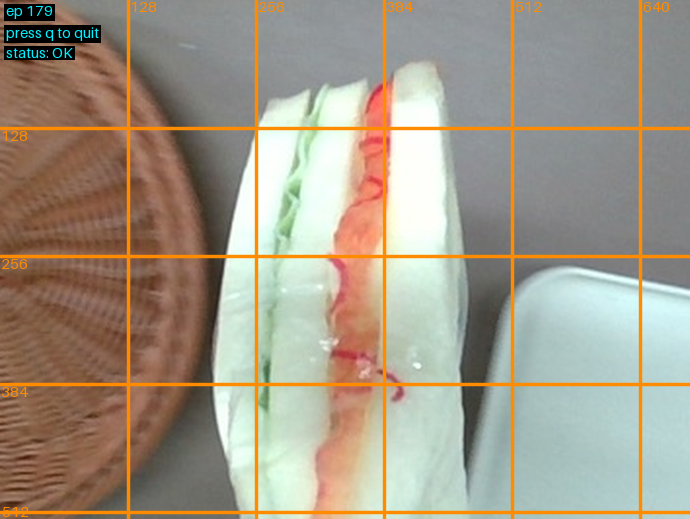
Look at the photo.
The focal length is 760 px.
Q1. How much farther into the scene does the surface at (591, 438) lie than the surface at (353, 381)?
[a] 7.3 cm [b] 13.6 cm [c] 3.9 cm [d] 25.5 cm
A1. d

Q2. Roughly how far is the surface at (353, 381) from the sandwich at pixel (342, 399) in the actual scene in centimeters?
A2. 0.4 cm

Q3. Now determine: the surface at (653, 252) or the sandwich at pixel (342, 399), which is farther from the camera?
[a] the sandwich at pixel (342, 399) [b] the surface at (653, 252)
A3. b

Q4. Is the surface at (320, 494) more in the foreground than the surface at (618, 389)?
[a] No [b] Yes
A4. b

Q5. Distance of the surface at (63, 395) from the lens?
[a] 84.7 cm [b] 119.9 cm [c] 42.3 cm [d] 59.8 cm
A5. c

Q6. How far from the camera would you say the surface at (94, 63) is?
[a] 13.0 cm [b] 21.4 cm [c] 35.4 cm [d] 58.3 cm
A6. c

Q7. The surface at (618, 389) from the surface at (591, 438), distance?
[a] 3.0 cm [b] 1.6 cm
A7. a

